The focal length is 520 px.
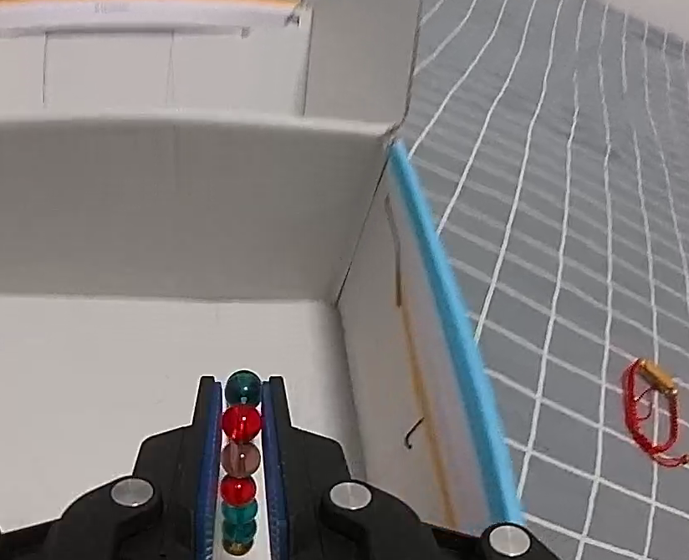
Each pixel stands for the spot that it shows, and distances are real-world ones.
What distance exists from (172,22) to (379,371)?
332 mm

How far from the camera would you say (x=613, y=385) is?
1.040 feet

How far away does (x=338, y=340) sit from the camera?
0.287 meters

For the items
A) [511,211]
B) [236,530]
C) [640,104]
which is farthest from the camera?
[640,104]

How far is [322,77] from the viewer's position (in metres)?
0.369

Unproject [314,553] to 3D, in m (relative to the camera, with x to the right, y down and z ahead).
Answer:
(-0.003, 0.040, 0.068)

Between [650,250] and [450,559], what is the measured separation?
480mm

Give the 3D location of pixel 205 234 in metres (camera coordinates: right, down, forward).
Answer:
(-0.067, -0.022, 0.243)

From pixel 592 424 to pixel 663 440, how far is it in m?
0.067

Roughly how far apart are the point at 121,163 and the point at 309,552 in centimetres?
18.4

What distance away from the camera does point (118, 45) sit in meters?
0.366

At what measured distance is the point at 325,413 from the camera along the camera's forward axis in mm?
258

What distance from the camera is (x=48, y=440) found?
209mm

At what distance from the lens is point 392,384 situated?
0.212 m

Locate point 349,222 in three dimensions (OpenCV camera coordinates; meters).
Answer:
(0.003, -0.028, 0.252)

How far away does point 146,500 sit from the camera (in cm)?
7.0

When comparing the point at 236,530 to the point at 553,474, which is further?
the point at 553,474

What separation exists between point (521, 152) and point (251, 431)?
47.0cm

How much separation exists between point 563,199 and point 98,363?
16.55 inches

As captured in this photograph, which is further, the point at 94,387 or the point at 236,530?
the point at 94,387

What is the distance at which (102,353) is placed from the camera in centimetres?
24.6

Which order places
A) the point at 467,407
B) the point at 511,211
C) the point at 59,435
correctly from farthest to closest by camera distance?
the point at 511,211 > the point at 59,435 > the point at 467,407

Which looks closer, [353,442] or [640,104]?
[353,442]
